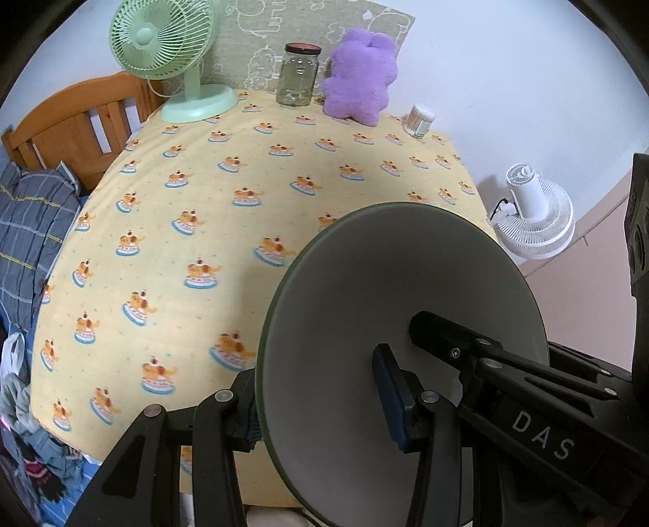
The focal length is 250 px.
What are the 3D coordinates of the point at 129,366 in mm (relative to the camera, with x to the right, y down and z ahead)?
(-196, 83, 179)

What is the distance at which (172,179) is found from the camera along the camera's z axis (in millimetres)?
281

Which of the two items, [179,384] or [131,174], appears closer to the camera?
[179,384]

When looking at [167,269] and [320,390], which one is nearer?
[320,390]

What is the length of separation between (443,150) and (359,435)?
23.49 inches

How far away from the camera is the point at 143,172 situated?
0.905ft

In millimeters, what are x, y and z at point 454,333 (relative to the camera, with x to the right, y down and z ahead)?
(58, 23, 101)

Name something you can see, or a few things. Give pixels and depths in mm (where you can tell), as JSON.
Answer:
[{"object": "grey-green plate", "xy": [406, 284], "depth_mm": 118}, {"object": "yellow tablecloth", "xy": [203, 203], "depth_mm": 276}, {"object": "white fan", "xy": [536, 211], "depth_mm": 497}, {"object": "glass jar", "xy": [298, 75]}, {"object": "green fan", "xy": [170, 49]}, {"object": "bed", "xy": [37, 219]}]

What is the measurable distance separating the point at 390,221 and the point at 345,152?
1.134ft

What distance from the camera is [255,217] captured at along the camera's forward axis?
283 millimetres

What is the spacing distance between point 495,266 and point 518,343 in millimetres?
40

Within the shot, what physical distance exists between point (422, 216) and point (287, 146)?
338mm

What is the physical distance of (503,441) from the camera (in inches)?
1.57

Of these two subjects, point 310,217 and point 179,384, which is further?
point 310,217

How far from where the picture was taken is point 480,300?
10.9cm

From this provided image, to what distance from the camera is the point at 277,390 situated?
0.07 meters

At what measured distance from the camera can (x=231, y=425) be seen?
0.07 m

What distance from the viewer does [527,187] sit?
0.45 meters
